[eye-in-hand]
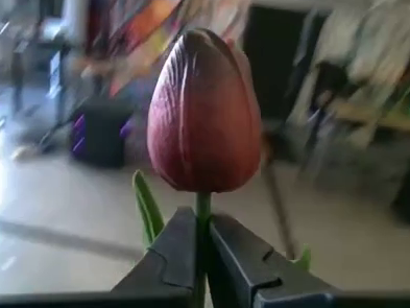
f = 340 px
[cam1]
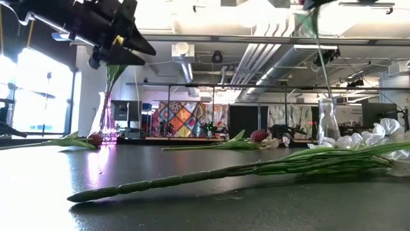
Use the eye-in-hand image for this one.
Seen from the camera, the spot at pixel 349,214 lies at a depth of 10 ft.
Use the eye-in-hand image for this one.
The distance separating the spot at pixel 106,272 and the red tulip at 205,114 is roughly 6 ft.
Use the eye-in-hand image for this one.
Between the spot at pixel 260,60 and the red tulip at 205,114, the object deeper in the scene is the spot at pixel 260,60.
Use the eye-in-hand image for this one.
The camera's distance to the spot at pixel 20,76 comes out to 11 ft.
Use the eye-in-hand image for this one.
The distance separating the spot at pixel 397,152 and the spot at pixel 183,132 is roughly 12 ft.
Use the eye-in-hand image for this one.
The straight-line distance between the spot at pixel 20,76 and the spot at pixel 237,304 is 13 ft.
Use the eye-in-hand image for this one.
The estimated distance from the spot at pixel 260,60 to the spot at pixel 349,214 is 9 ft.
